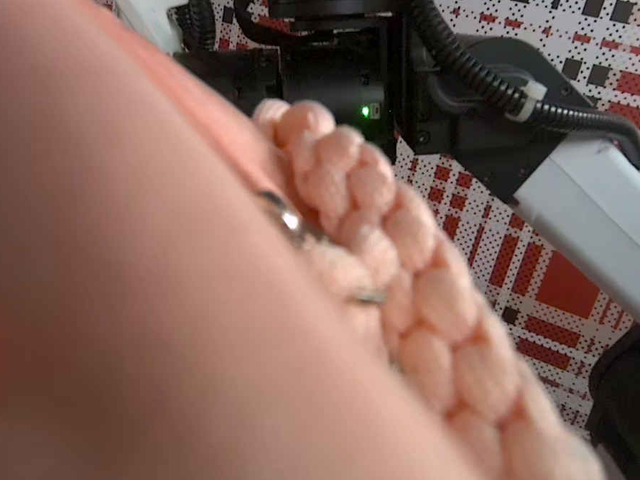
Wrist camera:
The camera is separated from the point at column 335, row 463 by 6.3cm.
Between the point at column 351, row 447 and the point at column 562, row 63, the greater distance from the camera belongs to the point at column 562, row 63.
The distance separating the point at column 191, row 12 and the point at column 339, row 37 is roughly 7.1cm.
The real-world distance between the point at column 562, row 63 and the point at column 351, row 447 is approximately 62.1cm.
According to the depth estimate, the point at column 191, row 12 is 22.1cm from the camera.
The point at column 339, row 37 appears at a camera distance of 21.6cm.
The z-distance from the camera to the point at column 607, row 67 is 55.5cm.
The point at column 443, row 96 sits 21.0cm from the camera.
